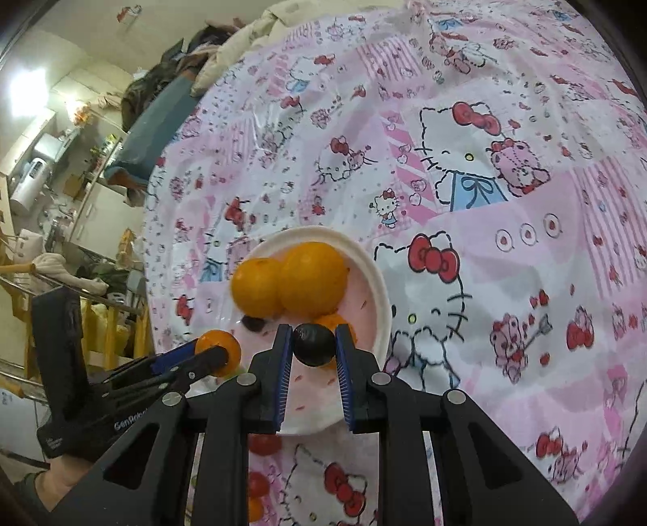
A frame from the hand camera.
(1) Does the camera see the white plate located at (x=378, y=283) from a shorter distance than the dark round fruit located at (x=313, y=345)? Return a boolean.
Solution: false
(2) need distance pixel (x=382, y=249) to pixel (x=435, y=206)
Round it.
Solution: 6 cm
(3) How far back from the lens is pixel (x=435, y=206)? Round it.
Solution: 18 cm
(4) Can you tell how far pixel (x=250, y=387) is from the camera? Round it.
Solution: 7 cm
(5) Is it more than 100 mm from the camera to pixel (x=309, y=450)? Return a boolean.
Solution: true
